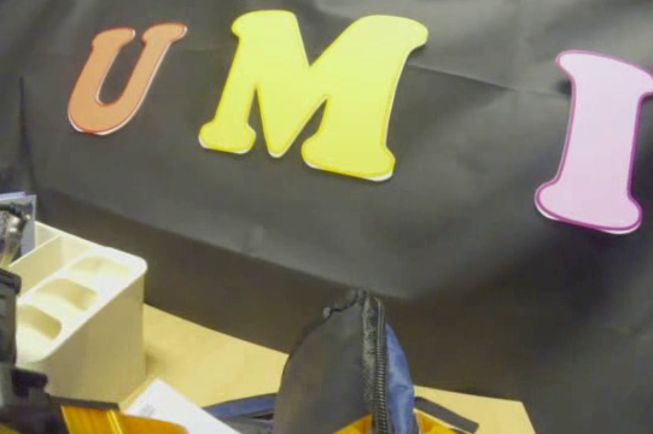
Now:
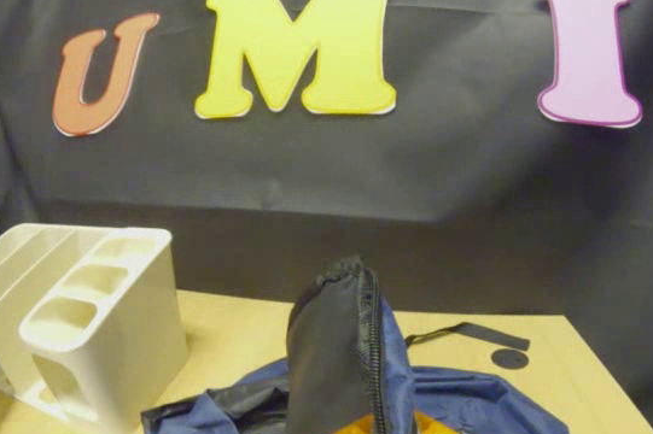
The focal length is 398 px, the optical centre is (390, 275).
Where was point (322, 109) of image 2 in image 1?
[319, 164]
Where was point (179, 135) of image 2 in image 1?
[179, 159]
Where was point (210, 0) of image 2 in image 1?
[236, 24]
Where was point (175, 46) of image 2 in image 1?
[195, 65]
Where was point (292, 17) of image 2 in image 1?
[310, 60]
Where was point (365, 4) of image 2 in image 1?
[383, 59]
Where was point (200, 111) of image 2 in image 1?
[204, 139]
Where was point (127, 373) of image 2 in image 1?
[79, 392]
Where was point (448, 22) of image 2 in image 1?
[464, 91]
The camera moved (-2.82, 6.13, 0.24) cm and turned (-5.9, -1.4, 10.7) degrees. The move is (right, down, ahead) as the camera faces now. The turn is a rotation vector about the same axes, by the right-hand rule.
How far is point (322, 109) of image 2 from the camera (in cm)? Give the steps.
Same point in image 1: (319, 164)
Lens distortion: too large to triangulate
Depth ≈ 56.3 cm
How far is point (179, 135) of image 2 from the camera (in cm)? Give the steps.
Same point in image 1: (179, 159)
Lens distortion: too large to triangulate
Depth ≈ 61.3 cm
